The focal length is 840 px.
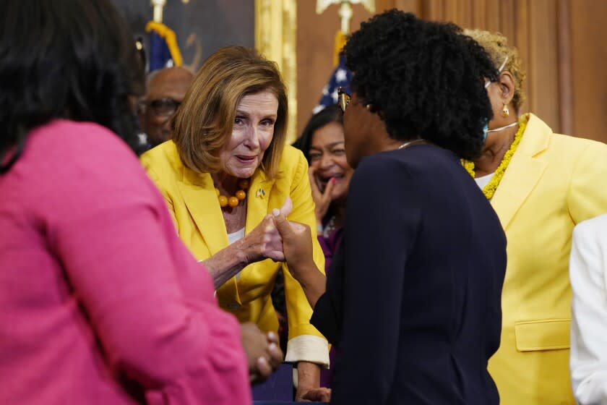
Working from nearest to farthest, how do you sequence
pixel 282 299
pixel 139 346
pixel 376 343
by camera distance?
pixel 139 346, pixel 376 343, pixel 282 299

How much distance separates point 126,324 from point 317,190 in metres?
3.02

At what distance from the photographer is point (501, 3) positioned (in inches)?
193

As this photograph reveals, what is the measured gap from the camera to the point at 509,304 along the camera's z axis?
271 centimetres

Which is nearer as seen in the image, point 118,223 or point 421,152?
point 118,223

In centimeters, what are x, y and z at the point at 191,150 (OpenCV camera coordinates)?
(-37, -17, 282)

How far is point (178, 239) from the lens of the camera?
4.35 ft

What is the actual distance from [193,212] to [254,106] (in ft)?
1.40

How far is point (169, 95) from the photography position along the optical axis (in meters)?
4.49

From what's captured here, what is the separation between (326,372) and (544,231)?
4.03ft

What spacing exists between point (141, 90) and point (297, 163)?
1.80 m

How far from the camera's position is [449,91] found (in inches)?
74.4

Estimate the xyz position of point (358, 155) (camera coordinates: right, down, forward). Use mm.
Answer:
(130, -111, 2004)

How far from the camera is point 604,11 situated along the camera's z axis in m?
4.84

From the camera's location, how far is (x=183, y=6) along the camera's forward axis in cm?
533

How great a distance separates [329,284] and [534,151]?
1289 mm

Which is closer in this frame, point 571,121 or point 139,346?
point 139,346

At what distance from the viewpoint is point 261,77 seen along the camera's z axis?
290 centimetres

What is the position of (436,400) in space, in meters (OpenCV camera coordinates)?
(0.27, 0.40, 1.72)

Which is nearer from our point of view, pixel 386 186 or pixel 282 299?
pixel 386 186

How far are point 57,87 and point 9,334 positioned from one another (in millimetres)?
358

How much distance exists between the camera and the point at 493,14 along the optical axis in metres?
4.89

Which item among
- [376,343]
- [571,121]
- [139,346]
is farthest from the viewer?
[571,121]
